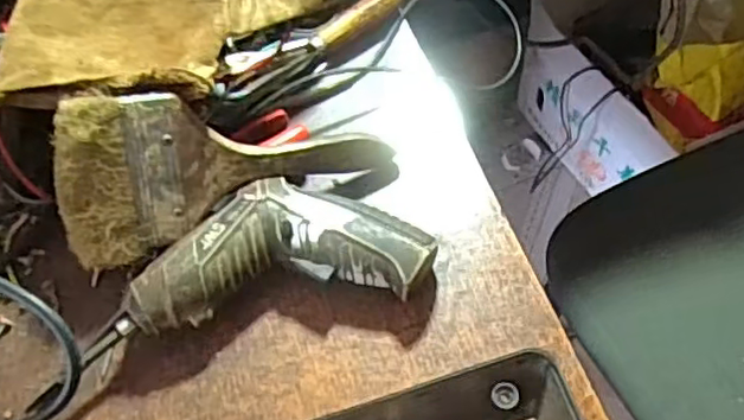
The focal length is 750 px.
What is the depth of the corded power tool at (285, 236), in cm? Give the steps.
Opposite edges: (96, 333), (434, 262)
True size across the line of sight ≈ 20.4 cm
Apparent size = √((434 - 96)² + (333 - 262)²) = 345 px
Depth = focal length · true size / apparent size = 750 · 20.4 / 345 = 44.3 cm
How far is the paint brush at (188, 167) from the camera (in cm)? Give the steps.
Opposite edges: (54, 157), (394, 157)
True size across the line of sight ≈ 20.6 cm
Apparent size = 394 - 54 = 340 px
Depth = focal length · true size / apparent size = 750 · 20.6 / 340 = 45.4 cm
